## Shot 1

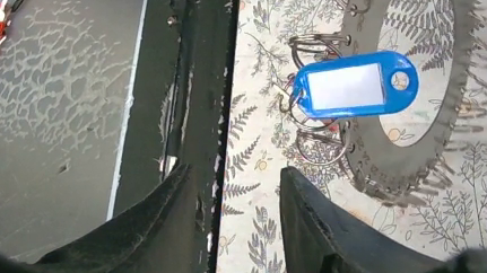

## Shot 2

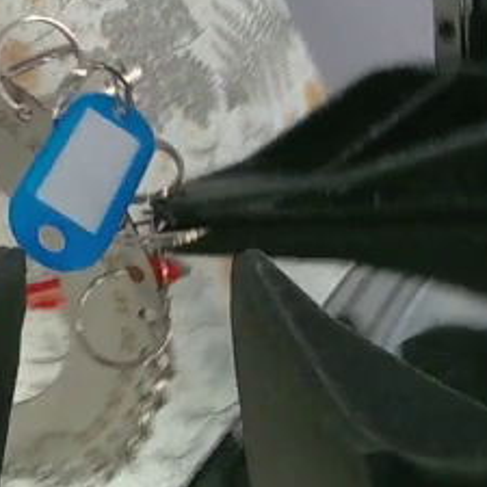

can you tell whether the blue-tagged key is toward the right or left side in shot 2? Left
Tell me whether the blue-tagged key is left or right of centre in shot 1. Right
